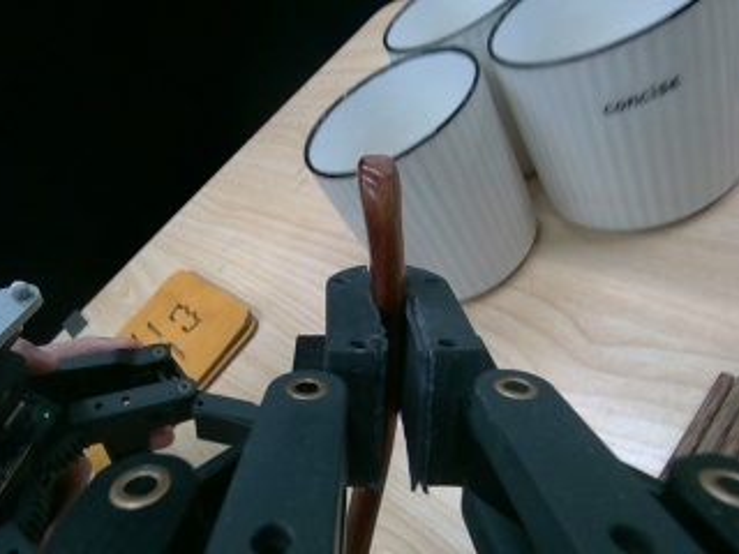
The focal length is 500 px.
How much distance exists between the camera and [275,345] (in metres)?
0.309

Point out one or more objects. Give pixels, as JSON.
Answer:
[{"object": "dark wooden spoon", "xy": [379, 208]}]

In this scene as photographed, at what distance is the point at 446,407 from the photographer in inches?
3.12

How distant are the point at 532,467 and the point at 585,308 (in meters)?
0.181

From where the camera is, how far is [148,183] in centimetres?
118.9

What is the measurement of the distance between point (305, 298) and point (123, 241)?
3.305 feet

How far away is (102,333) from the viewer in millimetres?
439

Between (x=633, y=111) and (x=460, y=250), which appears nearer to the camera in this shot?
(x=633, y=111)

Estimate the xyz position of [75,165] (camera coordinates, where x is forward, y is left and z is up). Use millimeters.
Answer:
(1067, 651, 248)

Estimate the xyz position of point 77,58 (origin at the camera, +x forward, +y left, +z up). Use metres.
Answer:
(1.038, 0.630, 0.471)

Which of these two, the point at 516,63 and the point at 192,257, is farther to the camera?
the point at 192,257

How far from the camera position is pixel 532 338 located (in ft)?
0.738

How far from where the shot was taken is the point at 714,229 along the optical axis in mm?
216

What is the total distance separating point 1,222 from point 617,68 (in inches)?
46.49

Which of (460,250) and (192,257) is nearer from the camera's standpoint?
(460,250)

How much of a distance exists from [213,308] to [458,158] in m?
0.226

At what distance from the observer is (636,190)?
0.694 feet

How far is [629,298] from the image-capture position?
214 mm
